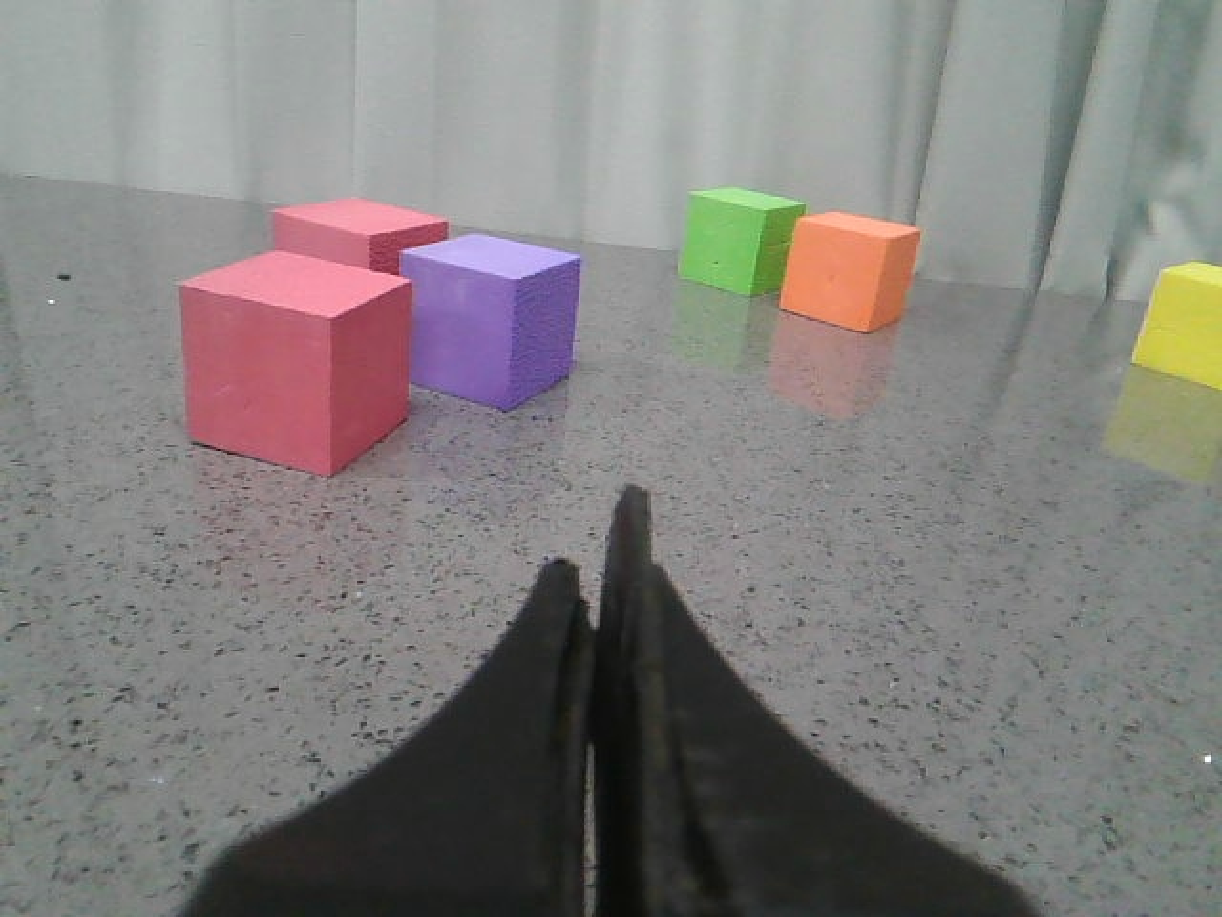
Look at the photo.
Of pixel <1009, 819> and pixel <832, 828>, pixel <1009, 819> is lower.
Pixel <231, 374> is 0.03 meters above the countertop.
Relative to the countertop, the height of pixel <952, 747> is 0.00 meters.
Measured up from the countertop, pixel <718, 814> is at 0.11 meters.
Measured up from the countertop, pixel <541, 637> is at 0.10 meters.
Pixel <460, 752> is 0.11 meters above the countertop.
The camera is 0.16 meters above the countertop.
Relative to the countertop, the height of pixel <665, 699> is 0.11 meters.
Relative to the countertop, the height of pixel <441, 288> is 0.05 meters.
